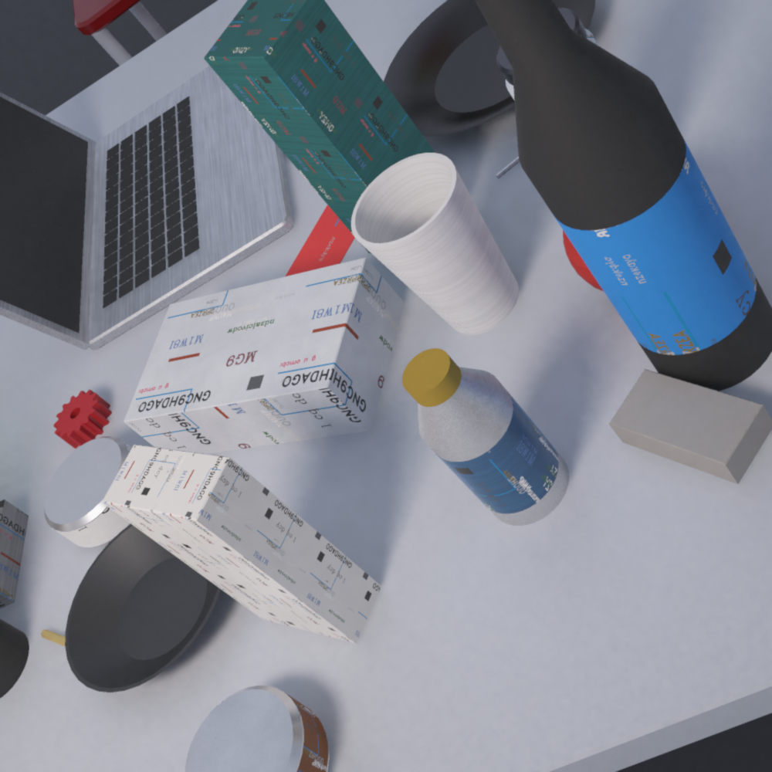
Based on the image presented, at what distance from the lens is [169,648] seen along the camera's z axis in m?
0.81

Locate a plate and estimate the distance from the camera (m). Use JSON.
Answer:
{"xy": [134, 613], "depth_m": 0.851}

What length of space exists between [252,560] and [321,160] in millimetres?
321

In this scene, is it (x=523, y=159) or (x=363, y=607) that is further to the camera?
(x=363, y=607)

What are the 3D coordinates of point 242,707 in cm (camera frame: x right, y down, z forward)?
(-8.5, 18.9, 70.5)

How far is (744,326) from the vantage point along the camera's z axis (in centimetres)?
66.6

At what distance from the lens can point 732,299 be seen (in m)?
0.65

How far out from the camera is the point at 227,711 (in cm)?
70.9

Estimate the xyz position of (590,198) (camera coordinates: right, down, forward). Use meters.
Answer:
(0.100, -0.092, 0.584)

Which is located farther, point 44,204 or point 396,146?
point 44,204

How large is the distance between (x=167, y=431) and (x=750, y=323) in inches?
17.33

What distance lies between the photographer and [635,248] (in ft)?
2.00

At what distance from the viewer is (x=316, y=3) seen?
0.79 meters

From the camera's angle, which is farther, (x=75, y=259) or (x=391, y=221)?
(x=75, y=259)

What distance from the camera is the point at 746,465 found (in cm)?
65.2

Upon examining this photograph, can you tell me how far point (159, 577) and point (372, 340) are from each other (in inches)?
9.00

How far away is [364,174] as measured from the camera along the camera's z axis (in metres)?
0.84

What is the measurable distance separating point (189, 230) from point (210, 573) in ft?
1.49

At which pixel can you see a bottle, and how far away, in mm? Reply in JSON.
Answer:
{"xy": [485, 438], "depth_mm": 656}
